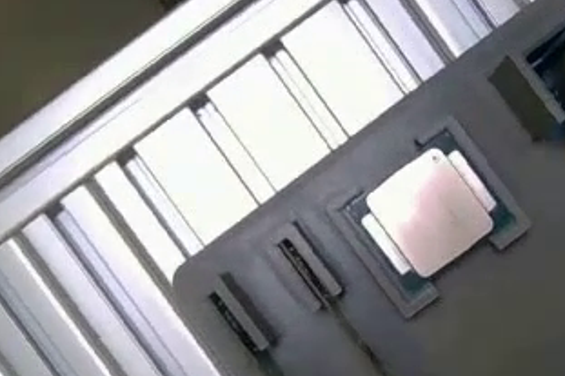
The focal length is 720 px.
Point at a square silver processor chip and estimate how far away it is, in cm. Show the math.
Location: (433, 215)
Endpoints: (379, 250), (476, 179)
Span in pixels = sqrt((476 - 379)**2 + (250 - 179)**2) = 120 px
Physical span ~ 4.9 cm
Distance = focal length * physical span / span in pixels = 720 * 4.9 / 120 = 29.4 cm
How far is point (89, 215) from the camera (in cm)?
31.4
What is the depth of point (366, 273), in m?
0.30
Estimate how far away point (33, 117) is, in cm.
30.9
